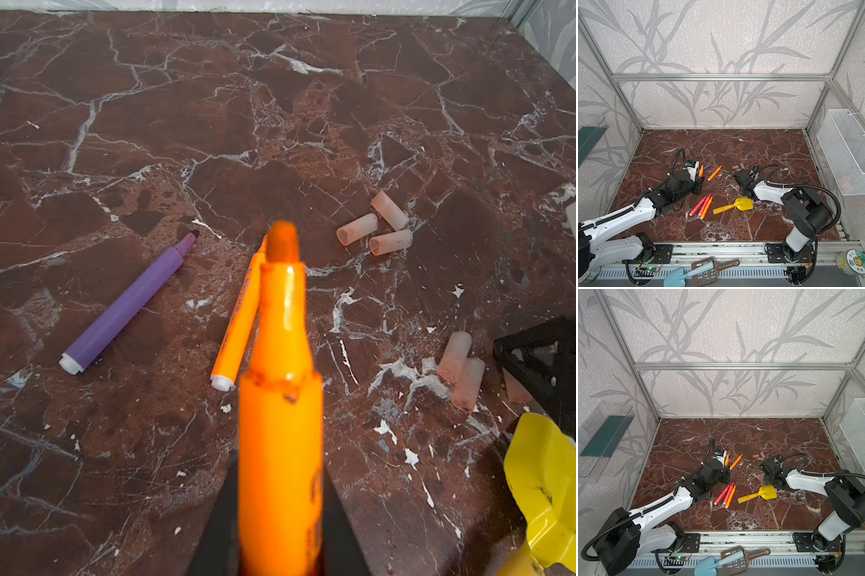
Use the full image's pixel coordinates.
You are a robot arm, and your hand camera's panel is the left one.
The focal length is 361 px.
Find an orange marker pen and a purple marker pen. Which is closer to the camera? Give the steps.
Orange marker pen: at (281, 403), depth ≈ 5.6 cm
Purple marker pen: at (126, 310), depth ≈ 23.3 cm
Depths: 5.6 < 23.3
Answer: orange marker pen
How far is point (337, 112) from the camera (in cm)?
39.5
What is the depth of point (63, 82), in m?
0.330
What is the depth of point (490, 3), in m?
0.623
